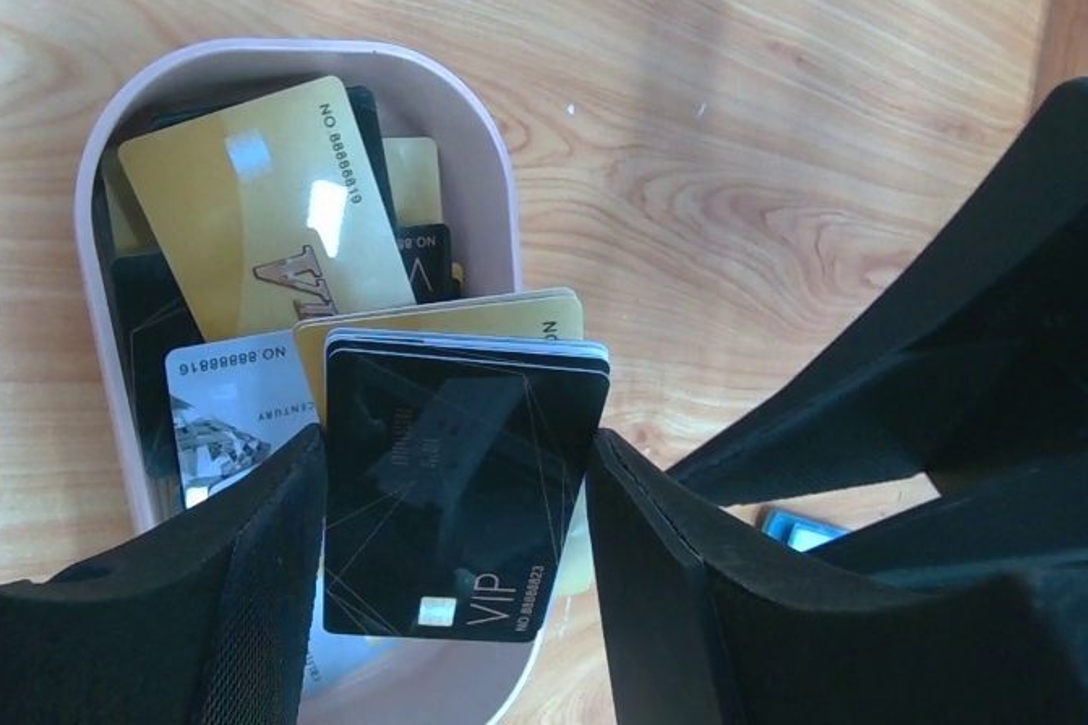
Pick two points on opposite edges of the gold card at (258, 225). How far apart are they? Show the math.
Actual size ~ 5.3 cm
Edge pixels: (166, 257), (377, 186)
Apparent size = sqrt((377 - 166)**2 + (257 - 186)**2) = 223 px
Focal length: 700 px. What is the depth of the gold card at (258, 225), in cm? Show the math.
Distance = focal length * actual size / apparent size = 700 * 5.3 / 223 = 16.6 cm
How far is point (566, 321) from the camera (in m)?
0.144
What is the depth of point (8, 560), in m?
0.172
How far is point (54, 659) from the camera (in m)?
0.049
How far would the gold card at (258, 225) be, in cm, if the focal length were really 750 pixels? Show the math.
Distance = focal length * actual size / apparent size = 750 * 5.3 / 223 = 17.8 cm
